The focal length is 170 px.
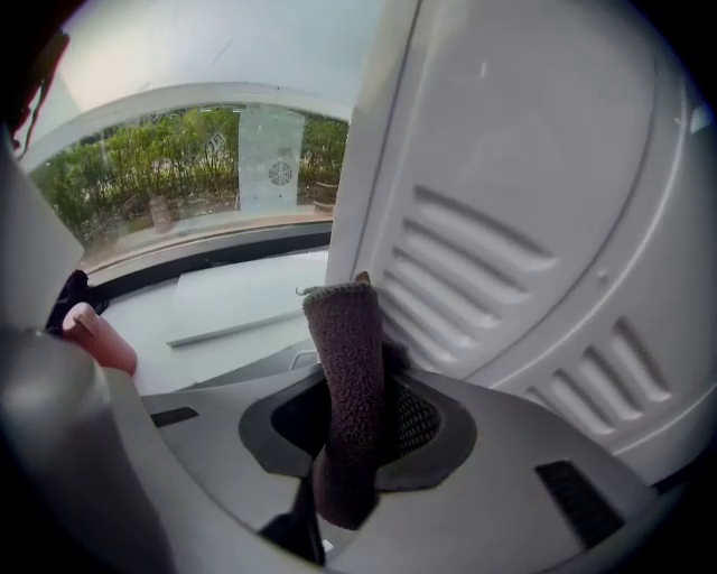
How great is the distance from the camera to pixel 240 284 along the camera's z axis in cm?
33.0

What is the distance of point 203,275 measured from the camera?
31.3 centimetres

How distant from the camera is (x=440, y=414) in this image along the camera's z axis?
0.053 metres

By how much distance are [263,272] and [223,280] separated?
0.095 meters

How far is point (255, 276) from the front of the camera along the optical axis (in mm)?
360

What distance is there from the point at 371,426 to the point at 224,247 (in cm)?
46.7

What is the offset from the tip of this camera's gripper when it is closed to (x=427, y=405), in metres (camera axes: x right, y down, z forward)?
(0.036, -0.001, -0.046)

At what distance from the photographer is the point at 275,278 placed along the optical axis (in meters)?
0.371

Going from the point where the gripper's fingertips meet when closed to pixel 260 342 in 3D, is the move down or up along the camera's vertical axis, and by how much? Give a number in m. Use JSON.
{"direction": "down", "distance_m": 0.052}

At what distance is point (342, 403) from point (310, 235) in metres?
0.487

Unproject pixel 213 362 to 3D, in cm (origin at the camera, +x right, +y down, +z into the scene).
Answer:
(-24.0, 13.0, 21.0)

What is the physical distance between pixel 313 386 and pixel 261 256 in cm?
43.7

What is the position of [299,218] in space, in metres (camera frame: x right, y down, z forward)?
(-0.211, -0.226, 0.548)

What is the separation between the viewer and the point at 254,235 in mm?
409

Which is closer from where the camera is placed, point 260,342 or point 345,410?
point 345,410

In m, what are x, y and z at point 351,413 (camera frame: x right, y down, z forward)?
(-0.005, 0.065, 0.072)

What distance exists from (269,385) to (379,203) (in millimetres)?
100

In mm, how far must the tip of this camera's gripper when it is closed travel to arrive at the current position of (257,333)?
250

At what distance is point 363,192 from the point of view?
7.8 cm

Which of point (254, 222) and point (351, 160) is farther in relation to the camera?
point (254, 222)

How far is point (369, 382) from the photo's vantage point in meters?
0.075

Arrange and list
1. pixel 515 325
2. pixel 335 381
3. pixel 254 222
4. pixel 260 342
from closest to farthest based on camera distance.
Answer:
pixel 515 325 < pixel 335 381 < pixel 260 342 < pixel 254 222

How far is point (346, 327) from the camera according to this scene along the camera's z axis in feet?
0.247

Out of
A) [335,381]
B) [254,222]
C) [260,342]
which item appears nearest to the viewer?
[335,381]

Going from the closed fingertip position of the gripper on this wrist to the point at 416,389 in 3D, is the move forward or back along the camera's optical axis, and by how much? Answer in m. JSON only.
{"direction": "back", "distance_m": 0.037}

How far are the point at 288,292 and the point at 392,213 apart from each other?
0.333m

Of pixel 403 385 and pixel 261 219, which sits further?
pixel 261 219
